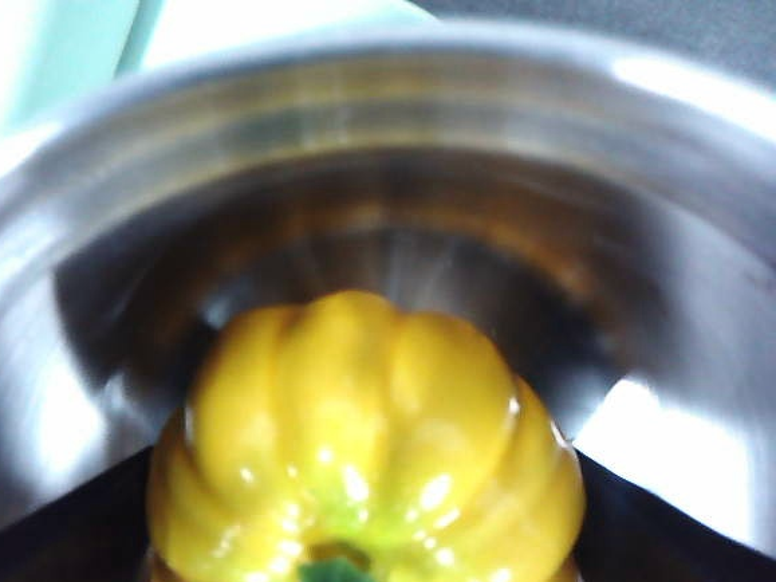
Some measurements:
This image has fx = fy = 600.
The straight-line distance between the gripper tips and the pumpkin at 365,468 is 4.6 cm.
